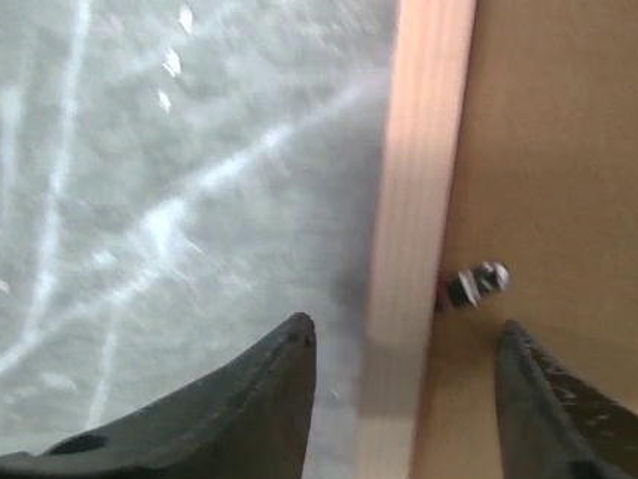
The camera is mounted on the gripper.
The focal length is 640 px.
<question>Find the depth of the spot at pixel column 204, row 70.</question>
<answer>About 0.153 m.</answer>
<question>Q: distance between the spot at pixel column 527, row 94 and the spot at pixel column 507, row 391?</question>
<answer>About 0.063 m.</answer>
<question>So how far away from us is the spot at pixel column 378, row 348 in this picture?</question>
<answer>About 0.154 m.</answer>
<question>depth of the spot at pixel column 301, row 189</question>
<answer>About 0.157 m.</answer>
